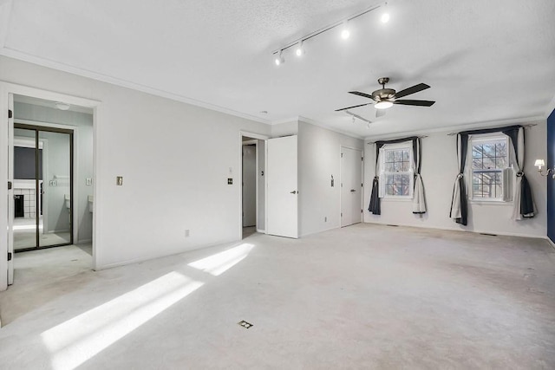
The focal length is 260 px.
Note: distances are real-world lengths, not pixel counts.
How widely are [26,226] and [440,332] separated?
6.54 meters

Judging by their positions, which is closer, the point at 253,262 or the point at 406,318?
the point at 406,318

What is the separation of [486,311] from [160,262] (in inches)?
145

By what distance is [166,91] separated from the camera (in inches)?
153

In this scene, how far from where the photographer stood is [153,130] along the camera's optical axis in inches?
150

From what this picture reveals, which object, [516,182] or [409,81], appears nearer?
[409,81]

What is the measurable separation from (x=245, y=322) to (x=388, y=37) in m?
2.83

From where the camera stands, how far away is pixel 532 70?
3195mm

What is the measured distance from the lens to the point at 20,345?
1.81 metres

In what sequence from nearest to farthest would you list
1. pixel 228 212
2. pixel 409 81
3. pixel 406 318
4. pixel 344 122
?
pixel 406 318
pixel 409 81
pixel 228 212
pixel 344 122

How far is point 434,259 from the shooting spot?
3.92m

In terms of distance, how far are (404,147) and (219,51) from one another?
19.3 feet

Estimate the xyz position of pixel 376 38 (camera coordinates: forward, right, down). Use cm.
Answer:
(248, 94, -138)

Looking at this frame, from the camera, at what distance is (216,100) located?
169 inches

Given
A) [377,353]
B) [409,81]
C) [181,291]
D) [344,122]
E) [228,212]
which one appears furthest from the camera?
[344,122]

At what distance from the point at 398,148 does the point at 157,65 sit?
20.4 feet

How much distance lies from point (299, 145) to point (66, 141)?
14.2 ft

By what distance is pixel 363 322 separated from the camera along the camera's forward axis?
2139 millimetres

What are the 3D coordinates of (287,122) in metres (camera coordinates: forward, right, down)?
(5.51, 0.21, -1.31)

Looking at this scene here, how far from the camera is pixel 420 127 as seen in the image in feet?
21.0

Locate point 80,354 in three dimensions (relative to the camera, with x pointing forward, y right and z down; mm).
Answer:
(1718, -1289, 1111)

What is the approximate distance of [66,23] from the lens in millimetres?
2287

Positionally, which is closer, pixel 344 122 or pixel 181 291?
pixel 181 291
